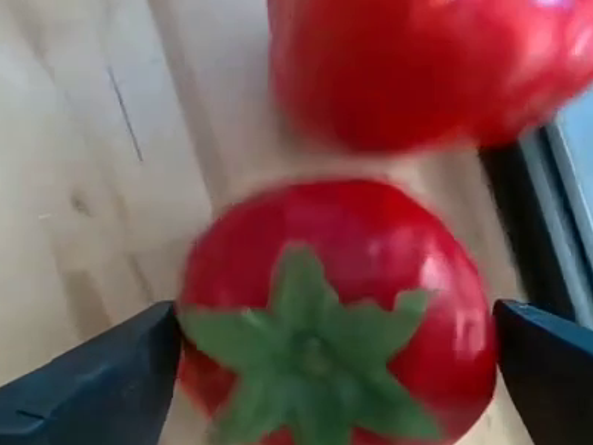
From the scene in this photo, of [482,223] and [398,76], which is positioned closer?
[398,76]

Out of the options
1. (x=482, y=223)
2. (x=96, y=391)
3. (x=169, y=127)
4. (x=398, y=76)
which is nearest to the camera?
(x=96, y=391)

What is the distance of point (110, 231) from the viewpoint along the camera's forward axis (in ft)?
0.422

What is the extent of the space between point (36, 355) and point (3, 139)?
5.6cm

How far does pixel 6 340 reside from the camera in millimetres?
117

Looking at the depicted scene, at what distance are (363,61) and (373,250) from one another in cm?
3.5

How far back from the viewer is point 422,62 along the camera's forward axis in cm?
8.5

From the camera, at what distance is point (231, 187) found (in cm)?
14.1

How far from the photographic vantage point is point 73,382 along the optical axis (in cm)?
6.5

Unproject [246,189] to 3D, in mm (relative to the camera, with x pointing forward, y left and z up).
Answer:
(142, 15, 9)

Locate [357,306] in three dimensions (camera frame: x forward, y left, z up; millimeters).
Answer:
(80, -10, -14)

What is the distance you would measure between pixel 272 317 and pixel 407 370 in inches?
0.98

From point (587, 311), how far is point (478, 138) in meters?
0.094

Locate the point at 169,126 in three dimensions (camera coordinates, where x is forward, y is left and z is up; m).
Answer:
(0.138, 0.036, 0.027)

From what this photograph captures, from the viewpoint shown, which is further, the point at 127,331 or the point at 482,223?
the point at 482,223

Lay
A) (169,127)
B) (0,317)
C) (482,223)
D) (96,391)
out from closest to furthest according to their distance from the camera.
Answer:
(96,391)
(0,317)
(169,127)
(482,223)

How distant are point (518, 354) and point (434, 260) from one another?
3.0 centimetres

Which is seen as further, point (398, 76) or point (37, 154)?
point (37, 154)

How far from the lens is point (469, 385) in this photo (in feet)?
0.281

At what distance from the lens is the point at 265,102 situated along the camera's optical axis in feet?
0.486

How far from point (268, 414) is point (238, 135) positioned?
0.280 ft

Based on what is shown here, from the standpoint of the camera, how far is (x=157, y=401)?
0.293 ft

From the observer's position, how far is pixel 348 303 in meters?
0.081
